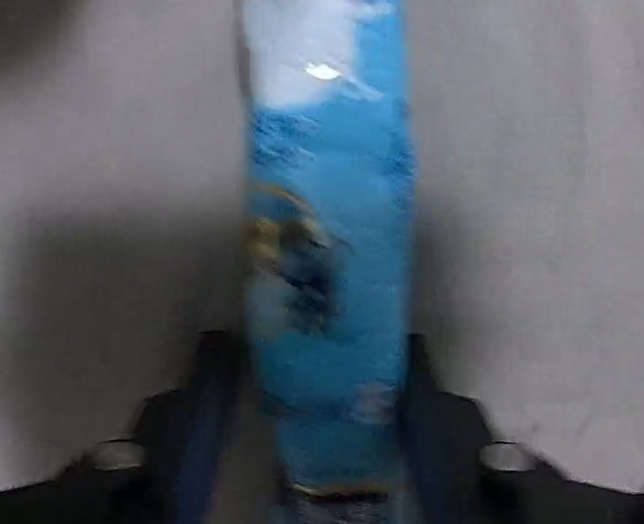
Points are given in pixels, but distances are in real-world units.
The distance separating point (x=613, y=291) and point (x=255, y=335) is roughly 8 cm.
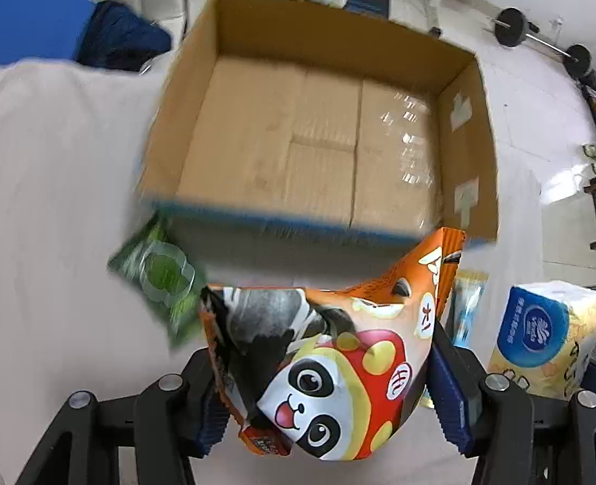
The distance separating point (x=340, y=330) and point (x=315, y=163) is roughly 30 cm.
